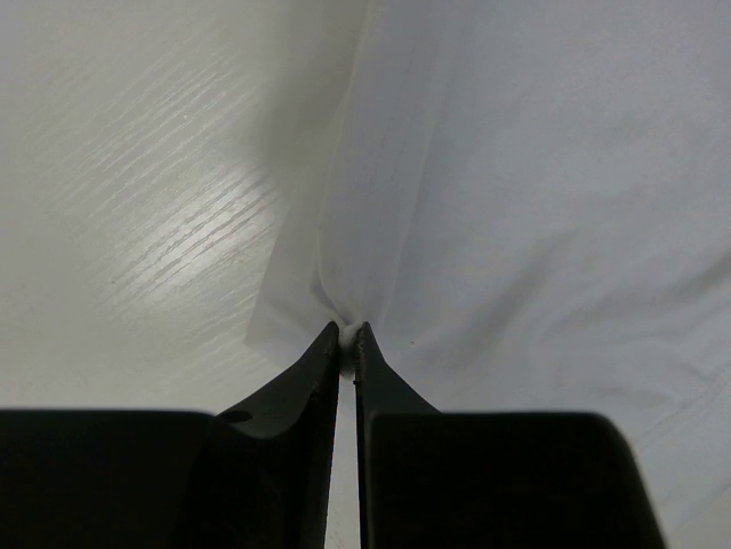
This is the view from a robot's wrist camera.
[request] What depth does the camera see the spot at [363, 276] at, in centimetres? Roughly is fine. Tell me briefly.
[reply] From the lens, the spot at [363, 276] is about 18 cm away.
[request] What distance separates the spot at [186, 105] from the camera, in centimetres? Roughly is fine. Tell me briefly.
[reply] The distance between the lens and the spot at [186, 105] is 16 cm.
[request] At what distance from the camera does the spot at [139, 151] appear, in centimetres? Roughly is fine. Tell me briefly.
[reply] Looking through the camera, the spot at [139, 151] is about 16 cm away.
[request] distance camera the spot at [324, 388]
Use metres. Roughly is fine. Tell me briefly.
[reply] Looking through the camera, the spot at [324, 388] is about 0.09 m away.
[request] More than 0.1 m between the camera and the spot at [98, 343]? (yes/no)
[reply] Yes
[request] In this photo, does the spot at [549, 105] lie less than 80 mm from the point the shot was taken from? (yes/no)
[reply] No
